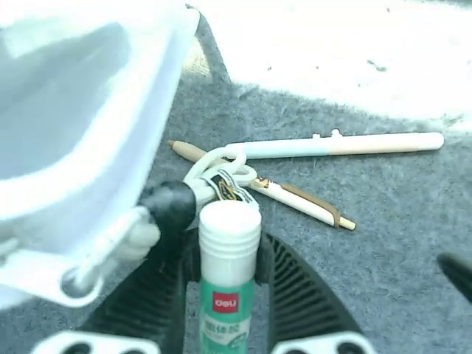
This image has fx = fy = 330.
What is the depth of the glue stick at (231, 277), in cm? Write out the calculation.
Real size: about 1.8 cm
Edges: (201, 277), (253, 277)
Apparent size = 253 - 201 = 52 px
Distance from the camera = focal length * real size / apparent size = 330 * 1.8 / 52 = 11.4 cm
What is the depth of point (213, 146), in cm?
24.2
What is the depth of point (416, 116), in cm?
21.8
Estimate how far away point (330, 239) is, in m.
0.237
